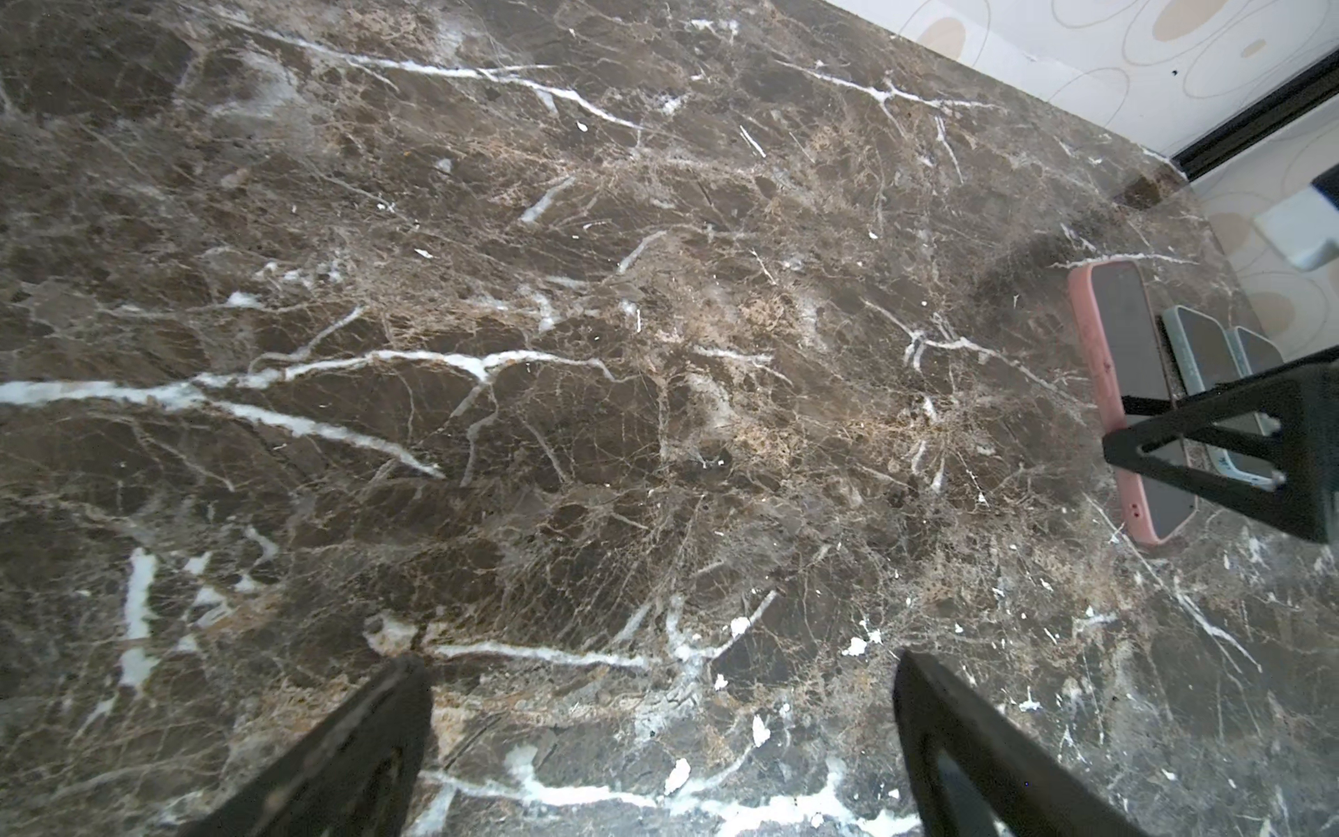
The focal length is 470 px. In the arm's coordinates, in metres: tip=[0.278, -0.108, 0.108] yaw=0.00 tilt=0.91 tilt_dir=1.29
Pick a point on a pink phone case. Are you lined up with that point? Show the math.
Pink phone case: at (1137, 515)
Going straight down, the gripper lands at: (571, 661)
Error right in the picture: about 0.294 m
Error up in the picture: about 0.062 m
Picture right, in the arm's axes = (cos(yaw), sin(yaw)) = (cos(0.00), sin(0.00)) = (1.000, 0.000)
Picture up, in the arm's axes = (-sin(yaw), cos(yaw)) = (0.000, 1.000)
Move = error right * picture right + error up * picture up = 0.294 * (1.000, 0.000) + 0.062 * (0.000, 1.000) = (0.294, 0.062) m
Target = tip + move = (0.278, -0.108) + (0.294, 0.062) = (0.572, -0.046) m
Distance to move = sqrt(0.294^2 + 0.062^2) = 0.300 m
Lined up (within 0.02 m)? 0.300 >= 0.02, so no
